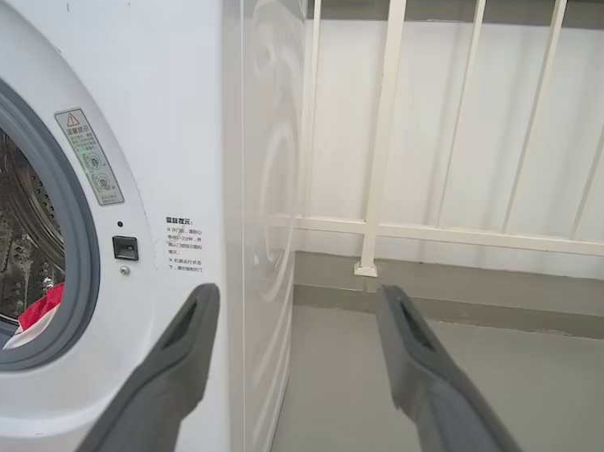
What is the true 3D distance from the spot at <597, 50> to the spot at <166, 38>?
About 1.40 m.
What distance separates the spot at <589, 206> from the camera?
About 1.20 m.
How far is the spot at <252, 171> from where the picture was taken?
About 0.38 m.
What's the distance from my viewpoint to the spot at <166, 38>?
About 0.29 m.
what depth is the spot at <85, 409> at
About 0.42 m.
